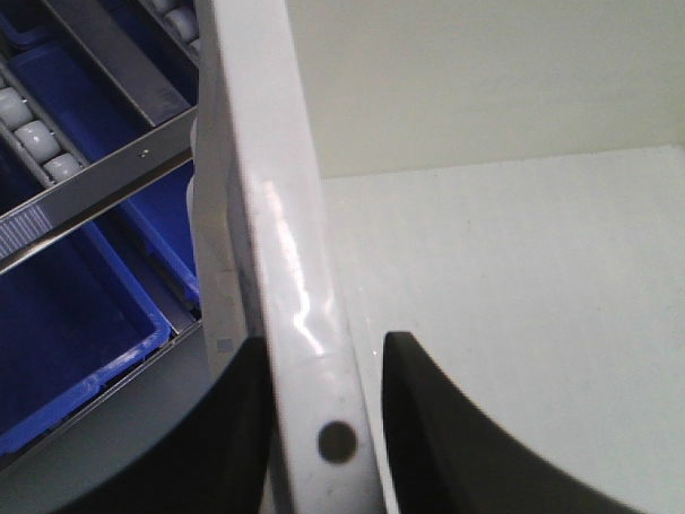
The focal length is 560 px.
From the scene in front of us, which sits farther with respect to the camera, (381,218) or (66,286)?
(66,286)

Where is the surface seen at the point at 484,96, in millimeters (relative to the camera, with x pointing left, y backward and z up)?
(-73, -287, 83)

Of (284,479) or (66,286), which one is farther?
(66,286)

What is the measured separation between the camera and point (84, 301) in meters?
0.878

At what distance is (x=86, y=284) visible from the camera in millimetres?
871

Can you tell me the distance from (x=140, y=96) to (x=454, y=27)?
30.5 cm

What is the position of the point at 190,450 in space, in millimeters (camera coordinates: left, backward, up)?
(20, -76, -26)

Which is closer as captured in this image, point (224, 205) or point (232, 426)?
point (232, 426)

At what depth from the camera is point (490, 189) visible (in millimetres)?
369

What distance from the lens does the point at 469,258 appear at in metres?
0.348

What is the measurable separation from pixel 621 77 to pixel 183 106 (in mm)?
319

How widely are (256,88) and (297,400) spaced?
62 millimetres

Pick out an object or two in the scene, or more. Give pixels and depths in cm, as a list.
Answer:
- blue tote (50, 314): 85.8 cm

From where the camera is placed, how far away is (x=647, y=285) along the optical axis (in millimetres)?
375

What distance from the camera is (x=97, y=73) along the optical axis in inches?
17.00

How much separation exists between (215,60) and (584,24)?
0.190m

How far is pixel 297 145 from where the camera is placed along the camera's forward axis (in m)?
0.108

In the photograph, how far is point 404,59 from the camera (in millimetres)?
238
